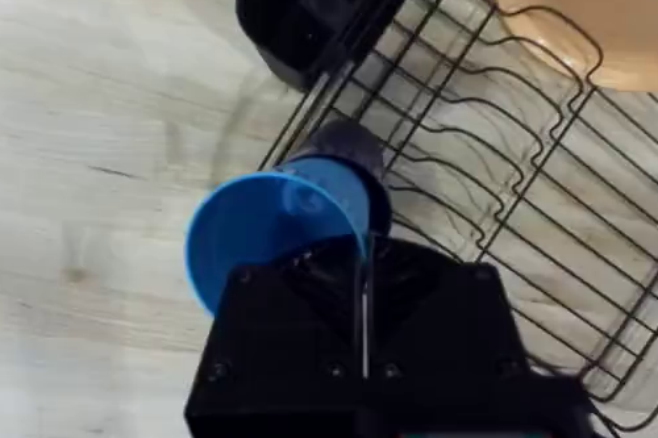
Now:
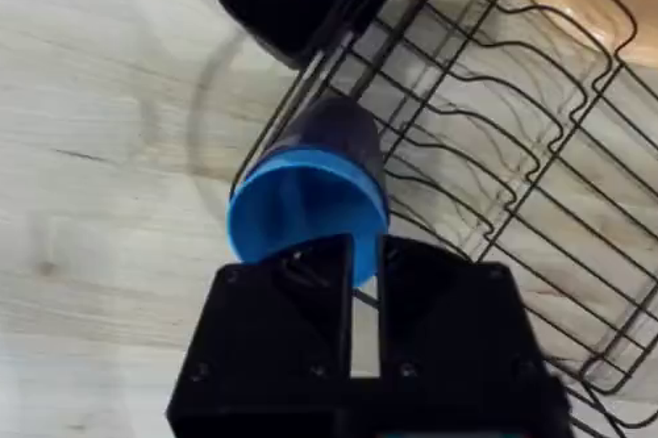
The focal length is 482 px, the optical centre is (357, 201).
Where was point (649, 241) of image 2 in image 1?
[633, 251]
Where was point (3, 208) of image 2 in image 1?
[41, 219]
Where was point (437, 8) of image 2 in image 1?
[427, 42]
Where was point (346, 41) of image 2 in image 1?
[347, 70]
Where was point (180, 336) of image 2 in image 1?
[196, 341]
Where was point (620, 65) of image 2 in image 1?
[592, 88]
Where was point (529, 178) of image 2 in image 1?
[516, 190]
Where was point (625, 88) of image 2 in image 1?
[599, 110]
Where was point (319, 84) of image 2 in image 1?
[323, 108]
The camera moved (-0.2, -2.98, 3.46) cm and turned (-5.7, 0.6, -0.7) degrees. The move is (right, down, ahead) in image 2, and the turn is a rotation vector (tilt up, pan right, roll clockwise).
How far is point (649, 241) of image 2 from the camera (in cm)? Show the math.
Match in image 1: (633, 251)
Lens distortion: small
Corrected for the turn = (633, 251) rotated by (5.7, -0.6, 0.7) degrees = (624, 206)
Disparity in y = 206 − 241 = -35 px
Pixels from centre = 206 − 201 = 5 px
Depth = (focal length × move down − pixels from centre × move ahead) ÷ disparity = (482 × (-2.98) − 5 × 3.46) ÷ (-35) = (-1436.36 − 17.3) ÷ (-35) = -1453.66 ÷ (-35) = 41.5 cm
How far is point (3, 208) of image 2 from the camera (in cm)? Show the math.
Match in image 1: (41, 219)
Lens distortion: small
Corrected for the turn = (41, 219) rotated by (5.7, -0.6, 0.7) degrees = (33, 167)
Disparity in y = 167 − 208 = -41 px
Pixels from centre = 167 − 201 = -34 px
Depth = (focal length × move down − pixels from centre × move ahead) ÷ disparity = (482 × (-2.98) − (-34) × 3.46) ÷ (-41) = (-1436.36 − (-117.64)) ÷ (-41) = -1318.72 ÷ (-41) = 32.2 cm
